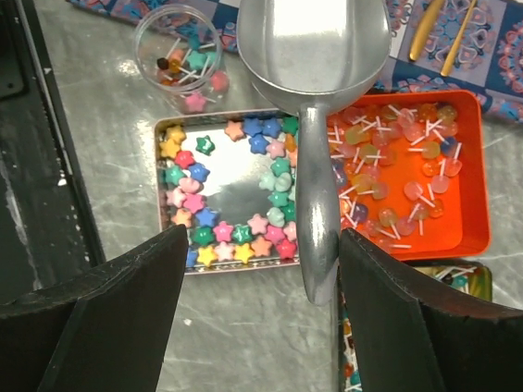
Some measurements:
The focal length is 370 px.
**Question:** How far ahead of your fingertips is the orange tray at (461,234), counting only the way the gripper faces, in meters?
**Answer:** Roughly 0.164 m.

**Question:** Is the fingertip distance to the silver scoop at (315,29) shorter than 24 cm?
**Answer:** Yes.

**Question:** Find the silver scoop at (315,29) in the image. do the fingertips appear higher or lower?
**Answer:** Lower.

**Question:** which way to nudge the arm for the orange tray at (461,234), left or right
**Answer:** Right.

